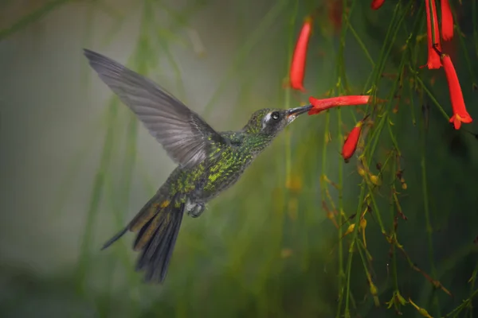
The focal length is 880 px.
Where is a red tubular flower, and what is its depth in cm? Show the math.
Pixel: (300, 56)
Opposite edges: (295, 88), (307, 17)
Size in the image = √((307 − 295)² + (88 − 17)²) = 72 px
Actual size ≈ 2.7 cm
Distance = focal length × actual size ÷ size in the image = 880 × 2.7 ÷ 72 = 33.0 cm
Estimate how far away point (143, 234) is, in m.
0.322
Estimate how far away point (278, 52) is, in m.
0.426
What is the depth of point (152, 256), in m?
0.317
